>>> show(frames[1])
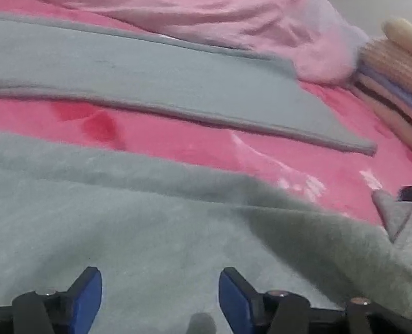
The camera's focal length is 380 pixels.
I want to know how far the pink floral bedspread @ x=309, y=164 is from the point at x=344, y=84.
46.0 centimetres
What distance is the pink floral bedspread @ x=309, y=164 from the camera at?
Its depth is about 39.3 centimetres.
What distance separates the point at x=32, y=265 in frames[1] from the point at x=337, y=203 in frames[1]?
Approximately 28.4 centimetres.
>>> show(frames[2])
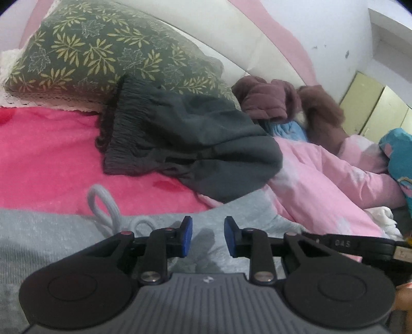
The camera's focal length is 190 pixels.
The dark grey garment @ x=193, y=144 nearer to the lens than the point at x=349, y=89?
Yes
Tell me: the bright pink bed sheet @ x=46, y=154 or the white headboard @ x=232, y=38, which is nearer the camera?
Closer: the bright pink bed sheet
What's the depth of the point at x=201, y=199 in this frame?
About 24.5 centimetres.
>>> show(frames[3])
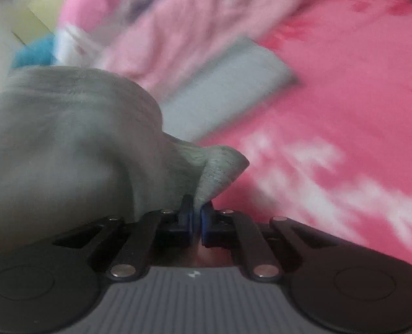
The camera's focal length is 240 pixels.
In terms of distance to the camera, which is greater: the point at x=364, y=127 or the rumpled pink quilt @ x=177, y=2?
That's the rumpled pink quilt @ x=177, y=2.
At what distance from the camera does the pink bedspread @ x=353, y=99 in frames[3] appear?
Approximately 16.8 centimetres.
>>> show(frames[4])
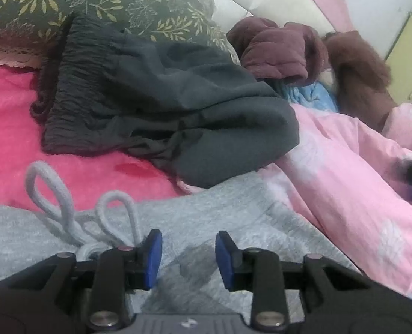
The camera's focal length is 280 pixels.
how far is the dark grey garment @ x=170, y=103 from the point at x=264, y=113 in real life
The distance is about 10.3 centimetres.
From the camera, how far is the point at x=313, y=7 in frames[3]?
Approximately 34.2 centimetres.
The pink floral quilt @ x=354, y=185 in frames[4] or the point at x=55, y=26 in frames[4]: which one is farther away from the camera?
The pink floral quilt @ x=354, y=185 in frames[4] is the more distant one.
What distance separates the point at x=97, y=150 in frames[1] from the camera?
Its depth is about 23.9 centimetres.
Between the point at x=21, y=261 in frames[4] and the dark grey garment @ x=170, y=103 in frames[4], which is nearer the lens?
I'd say the point at x=21, y=261 in frames[4].
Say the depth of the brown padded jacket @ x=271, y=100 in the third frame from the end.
53.4 centimetres or so.
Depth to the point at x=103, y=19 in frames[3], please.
Looks like 55.3 centimetres.
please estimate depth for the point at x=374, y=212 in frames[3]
About 10.9 centimetres from the camera.
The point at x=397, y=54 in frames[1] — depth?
Close to 70.7 centimetres.
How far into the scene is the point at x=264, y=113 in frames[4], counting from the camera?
Somewhere near 28.5 centimetres.
